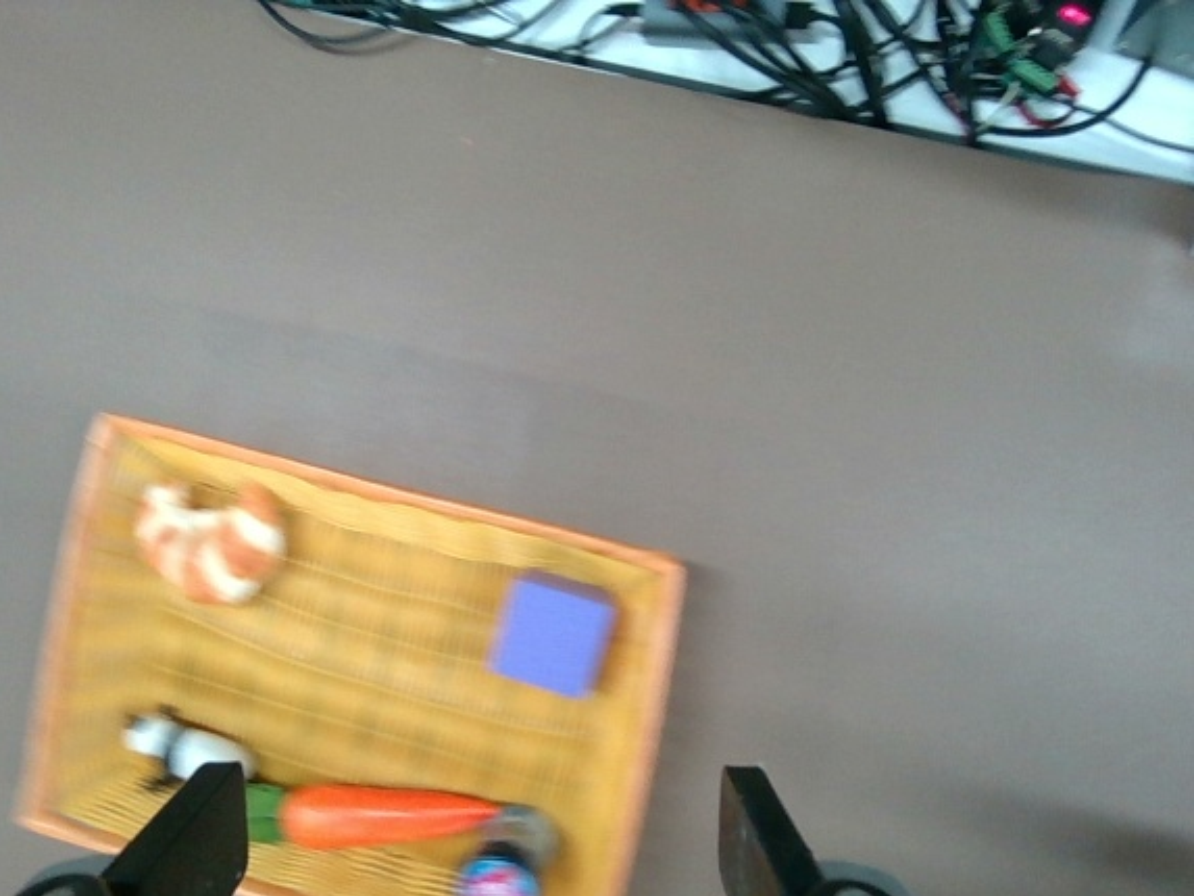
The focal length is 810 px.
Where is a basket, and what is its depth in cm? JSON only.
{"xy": [353, 676], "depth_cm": 57.0}
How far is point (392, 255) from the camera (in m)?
0.572
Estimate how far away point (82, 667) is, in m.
0.554
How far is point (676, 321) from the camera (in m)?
0.547
